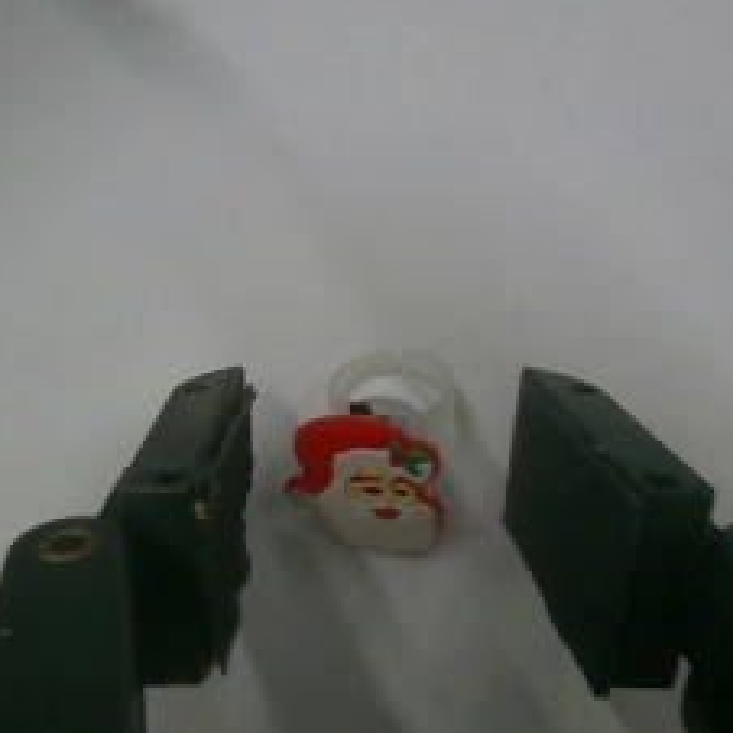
Give me the depth of the small Santa-face charm at x=371, y=468. Give it in millimeters.

93

In this image, is the small Santa-face charm at x=371, y=468 narrower than 30 millimeters? Answer yes or no.

Yes.

